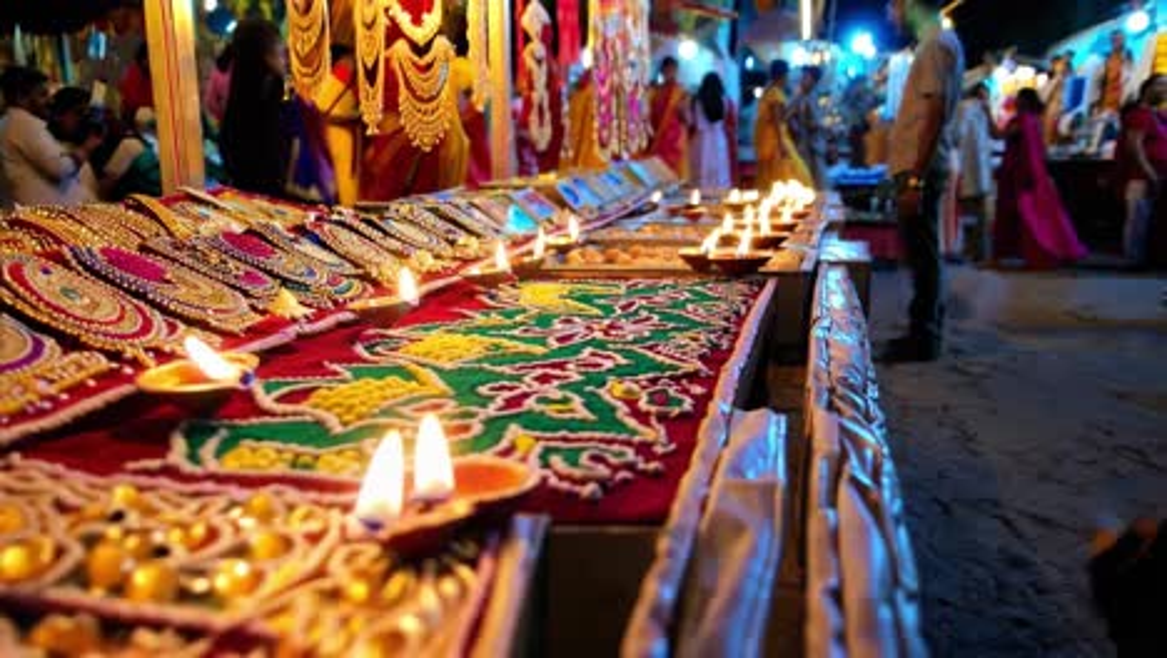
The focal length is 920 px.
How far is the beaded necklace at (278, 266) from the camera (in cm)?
188.6
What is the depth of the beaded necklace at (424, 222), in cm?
269.9
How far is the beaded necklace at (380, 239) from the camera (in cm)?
236.3
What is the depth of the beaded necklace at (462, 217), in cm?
291.8
